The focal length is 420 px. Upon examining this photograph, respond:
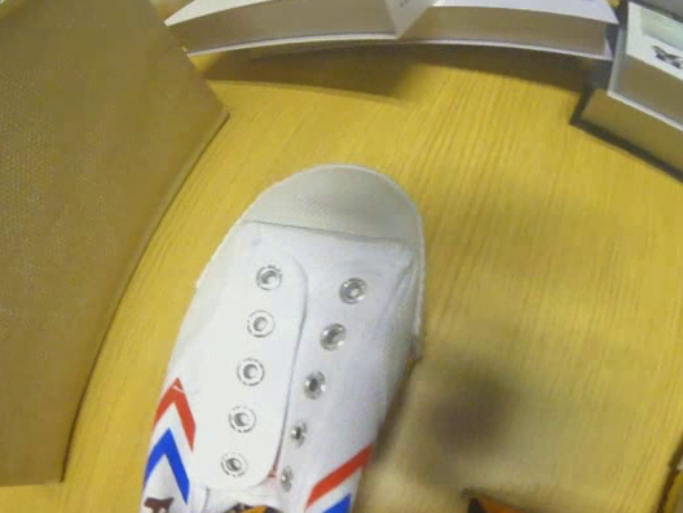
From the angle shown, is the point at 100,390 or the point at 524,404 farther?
the point at 100,390

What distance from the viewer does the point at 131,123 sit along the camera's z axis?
181mm

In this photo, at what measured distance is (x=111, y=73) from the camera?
153 mm

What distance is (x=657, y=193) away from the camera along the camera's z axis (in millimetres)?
171

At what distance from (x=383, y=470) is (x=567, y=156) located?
0.195 meters

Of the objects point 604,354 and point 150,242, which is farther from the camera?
point 150,242

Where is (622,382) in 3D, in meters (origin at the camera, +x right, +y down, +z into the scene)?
(0.119, 0.055, 0.139)

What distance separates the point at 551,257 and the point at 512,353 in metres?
0.053

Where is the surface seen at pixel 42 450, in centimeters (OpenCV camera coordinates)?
(-17.0, 10.9, 16.1)

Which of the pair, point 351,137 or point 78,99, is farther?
point 351,137

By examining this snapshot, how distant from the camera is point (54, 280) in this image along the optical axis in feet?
0.540

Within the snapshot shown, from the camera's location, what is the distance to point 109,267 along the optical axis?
0.198 m

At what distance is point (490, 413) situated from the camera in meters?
0.146

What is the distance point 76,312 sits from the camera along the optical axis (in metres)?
0.181

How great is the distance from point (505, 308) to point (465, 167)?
8.3cm

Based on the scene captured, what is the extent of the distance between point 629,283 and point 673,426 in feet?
0.258

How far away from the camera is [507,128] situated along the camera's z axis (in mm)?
203
